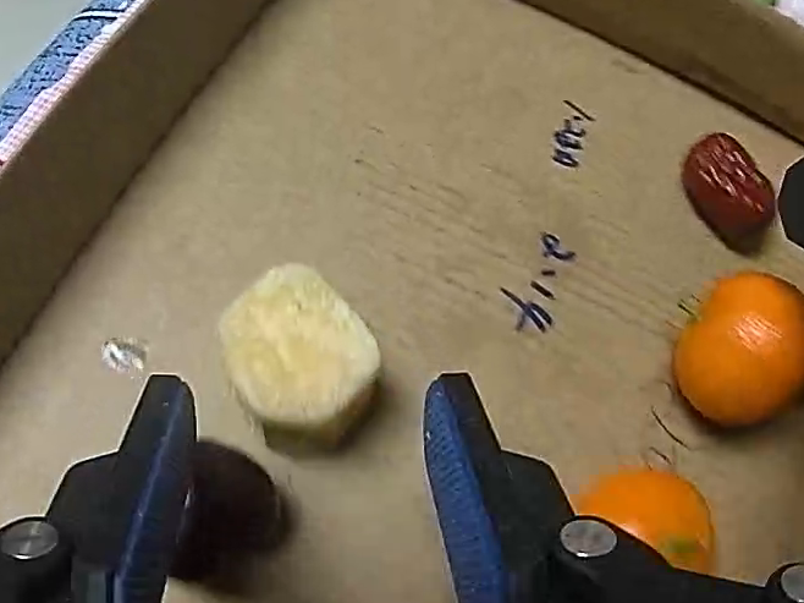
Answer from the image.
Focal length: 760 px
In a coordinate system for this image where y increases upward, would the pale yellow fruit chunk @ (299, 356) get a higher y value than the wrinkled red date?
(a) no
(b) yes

(a) no

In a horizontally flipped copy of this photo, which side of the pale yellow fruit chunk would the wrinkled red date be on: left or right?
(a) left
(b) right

(a) left

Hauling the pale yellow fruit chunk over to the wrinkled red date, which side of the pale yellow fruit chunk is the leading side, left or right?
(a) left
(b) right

(b) right

